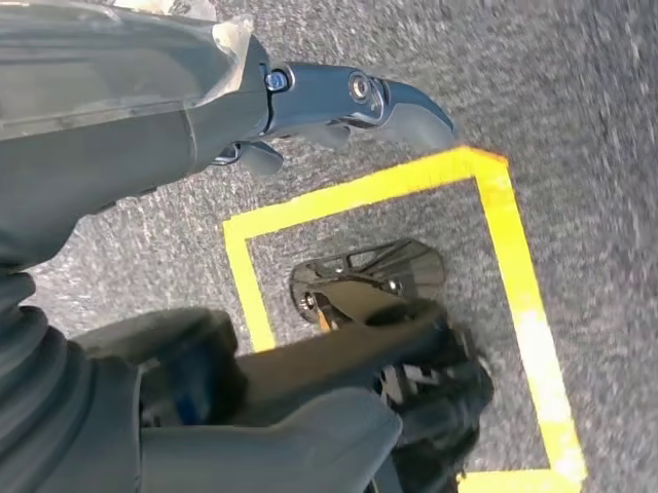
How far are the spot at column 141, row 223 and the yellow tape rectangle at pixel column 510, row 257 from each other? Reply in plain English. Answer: The distance separating the spot at column 141, row 223 and the yellow tape rectangle at pixel column 510, row 257 is roughly 513 millimetres.
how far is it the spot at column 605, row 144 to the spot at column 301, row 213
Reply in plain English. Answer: distance from the spot at column 605, row 144 to the spot at column 301, row 213 is roughly 353 millimetres
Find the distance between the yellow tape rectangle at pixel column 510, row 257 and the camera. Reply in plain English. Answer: The estimated depth of the yellow tape rectangle at pixel column 510, row 257 from the camera is 504 millimetres.
